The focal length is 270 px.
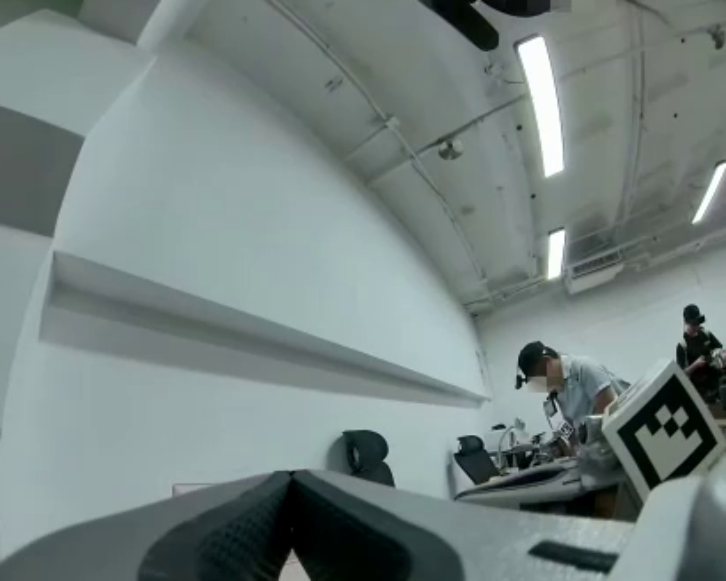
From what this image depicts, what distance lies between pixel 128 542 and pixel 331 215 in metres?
1.532

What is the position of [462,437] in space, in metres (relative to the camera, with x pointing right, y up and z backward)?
(0.986, -1.308, -2.298)

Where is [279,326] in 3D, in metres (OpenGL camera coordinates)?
(-0.259, -0.109, -0.811)

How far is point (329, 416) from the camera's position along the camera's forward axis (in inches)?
41.29

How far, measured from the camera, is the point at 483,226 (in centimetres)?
357.3

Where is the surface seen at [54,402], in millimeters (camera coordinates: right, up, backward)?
(-631, -212, -287)

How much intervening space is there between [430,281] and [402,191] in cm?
102.5

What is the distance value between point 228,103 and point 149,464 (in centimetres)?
152.4

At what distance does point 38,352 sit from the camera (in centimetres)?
29.3

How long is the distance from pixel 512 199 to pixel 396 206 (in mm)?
1541

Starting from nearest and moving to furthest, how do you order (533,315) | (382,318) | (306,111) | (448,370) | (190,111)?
(190,111)
(382,318)
(306,111)
(448,370)
(533,315)

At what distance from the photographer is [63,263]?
13.56 inches

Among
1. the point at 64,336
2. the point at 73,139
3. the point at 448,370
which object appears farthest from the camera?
the point at 448,370

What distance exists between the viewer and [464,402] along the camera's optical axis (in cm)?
332.7

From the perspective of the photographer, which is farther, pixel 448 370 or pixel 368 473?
pixel 448 370

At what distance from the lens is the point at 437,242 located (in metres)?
3.369

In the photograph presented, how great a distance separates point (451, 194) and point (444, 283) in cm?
131.3

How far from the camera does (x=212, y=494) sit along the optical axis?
0.219 feet

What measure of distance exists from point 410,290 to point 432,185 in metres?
0.998

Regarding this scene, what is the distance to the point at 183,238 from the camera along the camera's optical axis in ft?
1.994

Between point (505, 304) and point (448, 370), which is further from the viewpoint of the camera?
point (505, 304)

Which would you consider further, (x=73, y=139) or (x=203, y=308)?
(x=203, y=308)

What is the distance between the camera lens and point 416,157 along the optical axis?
87.03 inches
